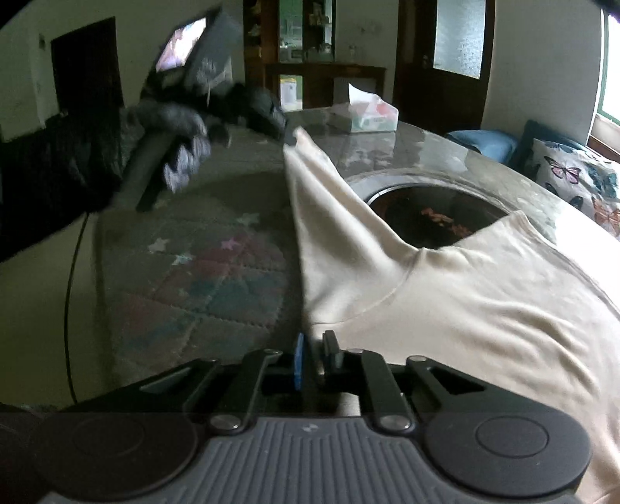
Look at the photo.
(1) Distance of the cream shirt at [457, 295] relative to the quilted star-patterned table cover at [202, 279]? Report lengths in mm.
Solution: 199 mm
(2) depth of the spot at [235, 409]
Report lengths in mm.
Solution: 61 mm
(3) How long would a straight line from the round dark inset at [434, 209] to the spot at [235, 409] be? Report lengths in mm.
Solution: 327 mm
(4) Is the quilted star-patterned table cover at [202, 279] further back in the scene than the spot at [290, 49]? (Y/N)
Solution: N
(5) Compared to the spot at [390, 388], how much farther from the lens is the cream shirt at [457, 295]? Report lengths in mm.
Solution: 122 mm
(6) How far is the spot at [427, 243] away from the spot at [405, 318]? Report lengths in mm.
Solution: 129 mm
